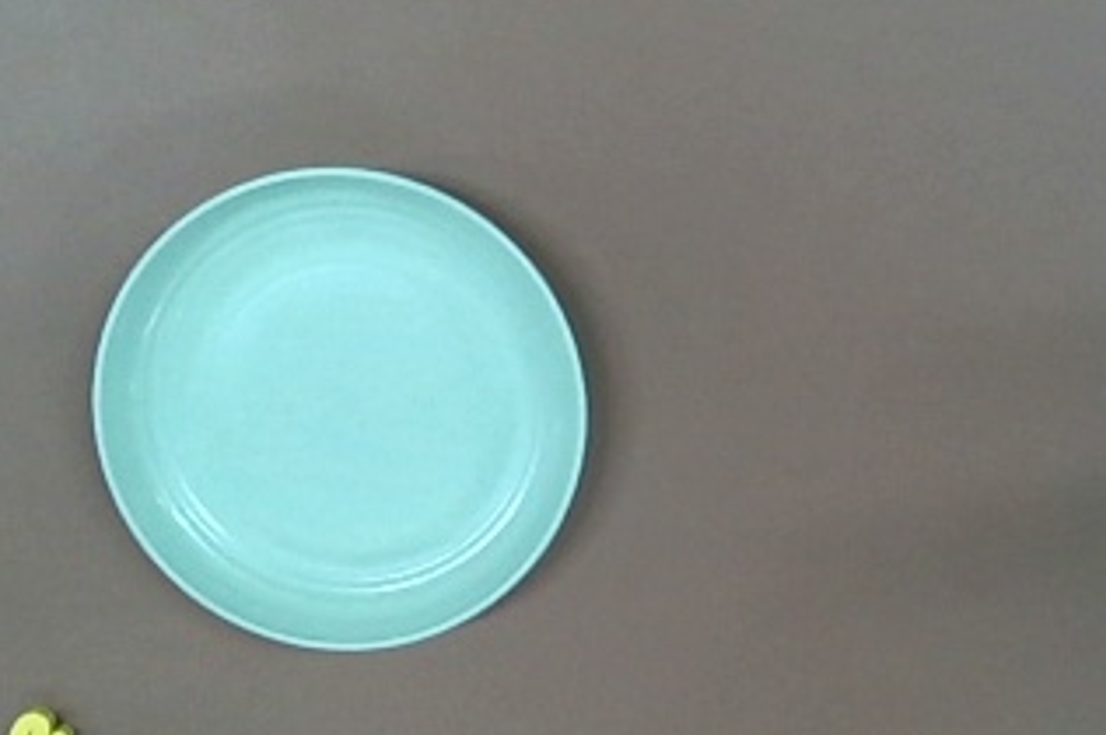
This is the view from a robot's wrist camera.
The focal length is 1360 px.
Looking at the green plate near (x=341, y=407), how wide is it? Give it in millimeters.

About 200 millimeters

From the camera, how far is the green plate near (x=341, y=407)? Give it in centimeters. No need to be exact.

About 56 centimeters

